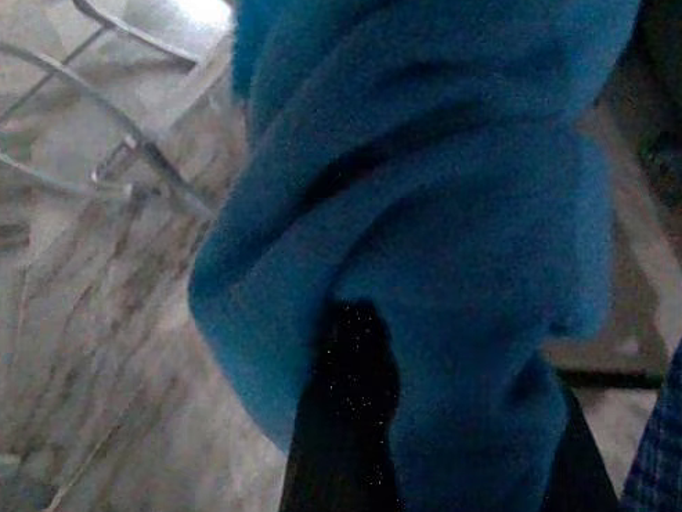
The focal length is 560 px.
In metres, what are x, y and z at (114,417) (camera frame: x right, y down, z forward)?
(-0.317, 0.226, 0.801)

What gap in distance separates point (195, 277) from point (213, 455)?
2.455 ft

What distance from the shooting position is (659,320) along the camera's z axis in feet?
2.772

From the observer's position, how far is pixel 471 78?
60 millimetres

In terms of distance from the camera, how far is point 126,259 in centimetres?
95.1

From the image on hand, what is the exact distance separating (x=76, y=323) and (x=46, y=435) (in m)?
0.172

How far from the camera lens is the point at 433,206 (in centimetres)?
6.0

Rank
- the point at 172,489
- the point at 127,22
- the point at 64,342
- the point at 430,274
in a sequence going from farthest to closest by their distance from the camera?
the point at 127,22 > the point at 64,342 > the point at 172,489 > the point at 430,274

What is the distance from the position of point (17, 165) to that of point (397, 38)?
116.1cm

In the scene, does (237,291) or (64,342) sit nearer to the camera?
(237,291)

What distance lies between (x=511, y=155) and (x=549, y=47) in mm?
14

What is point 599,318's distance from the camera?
0.198 feet

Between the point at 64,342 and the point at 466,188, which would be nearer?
the point at 466,188

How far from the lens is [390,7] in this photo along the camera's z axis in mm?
61

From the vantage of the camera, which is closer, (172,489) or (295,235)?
(295,235)

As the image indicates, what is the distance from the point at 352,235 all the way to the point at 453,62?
2.2 centimetres

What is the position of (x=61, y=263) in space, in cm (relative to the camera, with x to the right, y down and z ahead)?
(-46.0, 1.3, 95.0)

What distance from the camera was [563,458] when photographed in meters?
0.062

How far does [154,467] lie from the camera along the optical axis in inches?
29.85

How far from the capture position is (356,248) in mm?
64

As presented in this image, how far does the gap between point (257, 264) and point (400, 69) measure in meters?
0.030

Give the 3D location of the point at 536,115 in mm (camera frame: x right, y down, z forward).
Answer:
(21, -15, 60)

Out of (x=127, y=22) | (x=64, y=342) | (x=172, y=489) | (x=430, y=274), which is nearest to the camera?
(x=430, y=274)
